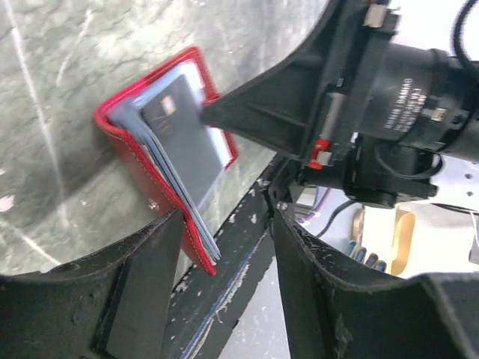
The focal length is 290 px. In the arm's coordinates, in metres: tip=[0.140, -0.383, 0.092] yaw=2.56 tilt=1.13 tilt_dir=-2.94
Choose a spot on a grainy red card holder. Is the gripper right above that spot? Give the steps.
Grainy red card holder: pixel (152, 182)
Spot straight below the gripper: (150, 200)
Offset right in the image ≈ -0.008 m
Offset up in the image ≈ 0.014 m
Image right, in the arm's axes = (cos(yaw), sin(yaw)) = (cos(2.56), sin(2.56)) = (-0.836, 0.549)
Image up, in the arm's axes = (-sin(yaw), cos(yaw)) = (-0.549, -0.836)
Move = offset right × image right + offset up × image up = -0.008 × (-0.836, 0.549) + 0.014 × (-0.549, -0.836) = (-0.001, -0.016) m
Goal = tip + move = (0.140, -0.383) + (-0.001, -0.016) = (0.139, -0.399) m
Distance to move = √((-0.001)² + (-0.016)²) = 0.016 m
Lined up (within 0.02 m)? 0.016 < 0.02, so yes
